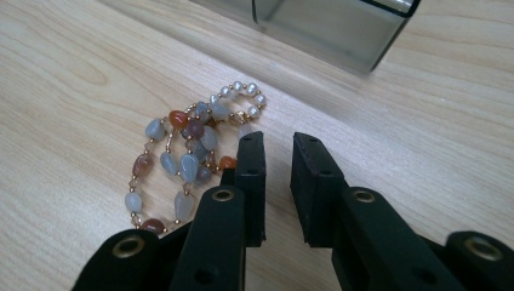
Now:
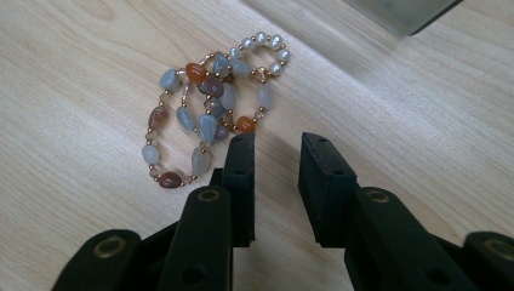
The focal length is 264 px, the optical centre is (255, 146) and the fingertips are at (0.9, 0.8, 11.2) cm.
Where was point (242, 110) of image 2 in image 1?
[224, 152]
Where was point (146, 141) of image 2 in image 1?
[129, 188]
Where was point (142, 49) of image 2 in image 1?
[131, 106]
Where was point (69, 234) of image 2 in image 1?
out of view
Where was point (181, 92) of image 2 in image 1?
[165, 141]
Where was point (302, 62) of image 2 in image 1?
[278, 105]
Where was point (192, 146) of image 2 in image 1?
[175, 190]
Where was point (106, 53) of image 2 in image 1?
[97, 113]
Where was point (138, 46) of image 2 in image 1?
[128, 104]
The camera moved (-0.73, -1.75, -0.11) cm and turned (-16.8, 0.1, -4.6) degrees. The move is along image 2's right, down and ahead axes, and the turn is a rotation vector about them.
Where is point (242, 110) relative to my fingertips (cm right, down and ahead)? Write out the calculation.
Same point in image 1: (224, 152)
Lens distortion: small
With the camera's turn undone = (224, 152) rotated by (16.8, -0.1, 4.6) degrees = (225, 70)
Disparity in y = 70 - 110 = -40 px
Pixels from centre = 70 - 146 = -76 px
Depth = (focal length × move down - pixels from centre × move ahead) / disparity = (264 × (-1.75) - (-76) × (-0.11)) / (-40) = (-462 - 8.36) / (-40) = -470.36 / (-40) = 11.8 cm
Right of the camera = (x - centre x) × depth / focal length = (242 - 255) × 11.8 / 264 = -0.6 cm
Down from the camera = (y - centre y) × depth / focal length = (110 - 146) × 11.8 / 264 = -1.6 cm
From the fingertips = (right, down, depth) - fingertips = (-0.6, -1.6, 11.8) - (0.9, 0.8, 11.2) = (-1.5, -2.4, 0.6) cm
Between the fingers? no
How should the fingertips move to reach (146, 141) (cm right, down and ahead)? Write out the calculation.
Same point in image 1: (129, 188)
Lens distortion: small
With the camera's turn undone = (129, 188) rotated by (16.8, -0.1, 4.6) degrees = (128, 100)
Disparity in y = 100 - 141 = -41 px
Pixels from centre = 100 - 146 = -46 px
Depth = (focal length × move down - pixels from centre × move ahead) / disparity = (264 × (-1.75) - (-46) × (-0.11)) / (-41) = (-462 - 5.06) / (-41) = -467.06 / (-41) = 11.4 cm
Right of the camera = (x - centre x) × depth / focal length = (146 - 255) × 11.4 / 264 = -4.7 cm
Down from the camera = (y - centre y) × depth / focal length = (141 - 146) × 11.4 / 264 = -0.2 cm
From the fingertips = (right, down, depth) - fingertips = (-4.7, -0.2, 11.4) - (0.9, 0.8, 11.2) = (-5.6, -1.0, 0.2) cm
Between the fingers? no
